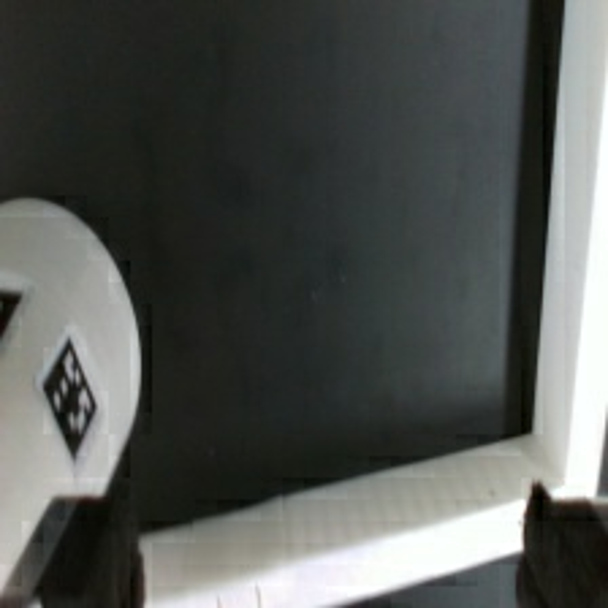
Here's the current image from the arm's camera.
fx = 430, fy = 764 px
depth at the surface at (74, 204) (cm) = 19.8
the surface at (80, 424) depth (from camera) (cm) = 16.5
foreground pick, the surface at (6, 530) vs the surface at (63, 386) = surface at (6, 530)
the surface at (88, 42) range from camera (cm) = 18.4
the surface at (313, 120) distance from lens (cm) = 20.3
the surface at (476, 522) depth (cm) = 22.8
range the surface at (313, 120) to the surface at (63, 386) (cm) = 12.2
distance the surface at (6, 530) to the surface at (80, 424) (cm) = 4.0
